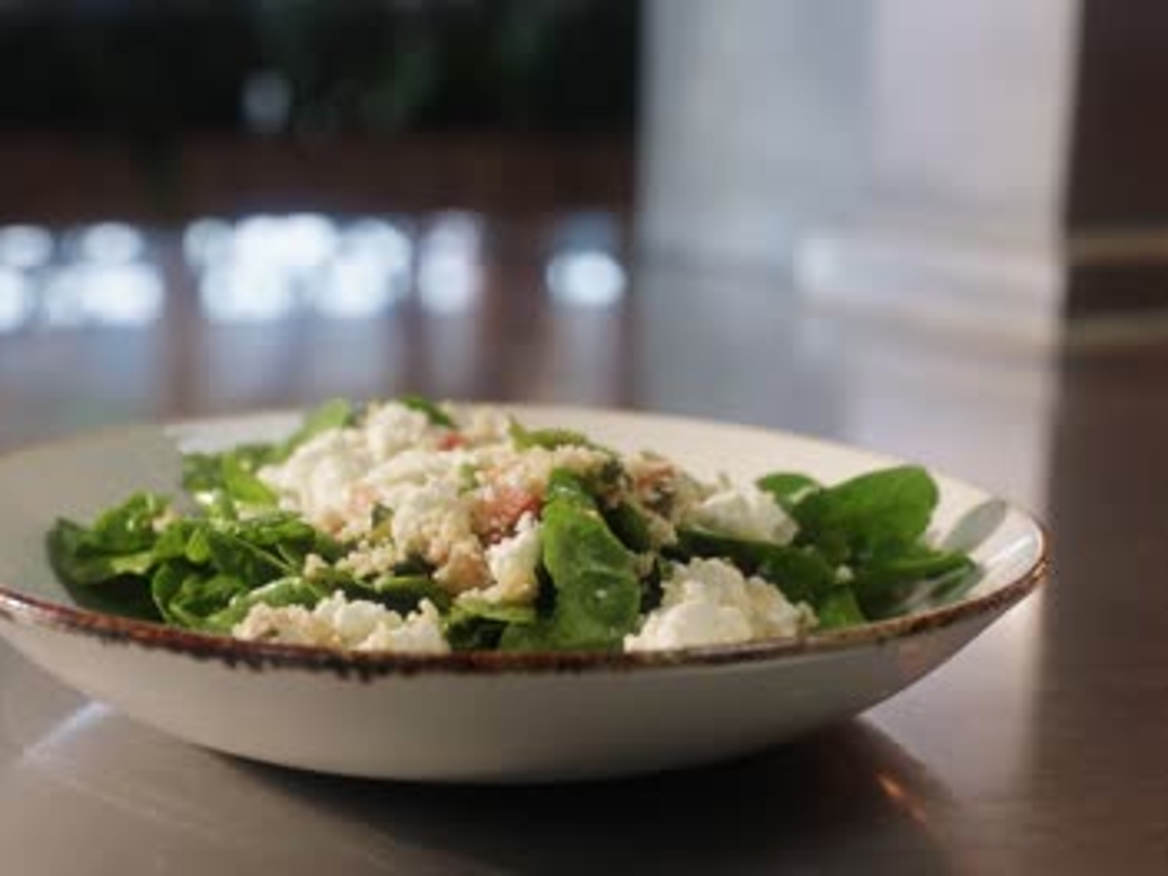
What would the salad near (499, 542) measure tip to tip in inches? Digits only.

8.4

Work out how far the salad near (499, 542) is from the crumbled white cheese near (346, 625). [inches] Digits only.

2.2

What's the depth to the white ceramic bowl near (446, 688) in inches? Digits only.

23.8

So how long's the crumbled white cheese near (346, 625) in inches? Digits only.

1.7

